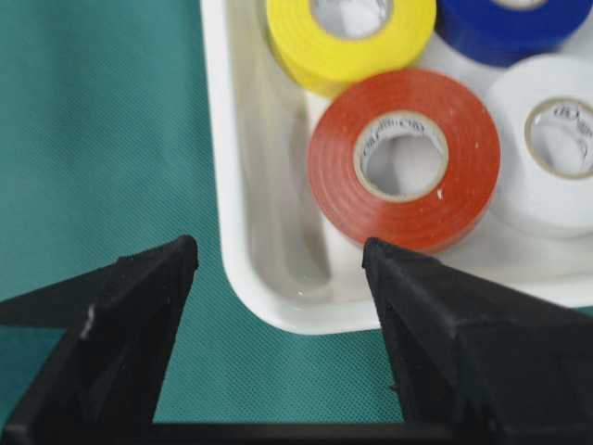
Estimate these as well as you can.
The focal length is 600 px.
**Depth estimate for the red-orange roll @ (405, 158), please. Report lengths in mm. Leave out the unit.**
262

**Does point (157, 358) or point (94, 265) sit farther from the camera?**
point (94, 265)

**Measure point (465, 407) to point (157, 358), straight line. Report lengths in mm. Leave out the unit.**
64

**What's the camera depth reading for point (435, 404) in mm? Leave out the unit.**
117

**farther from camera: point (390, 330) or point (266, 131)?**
point (266, 131)

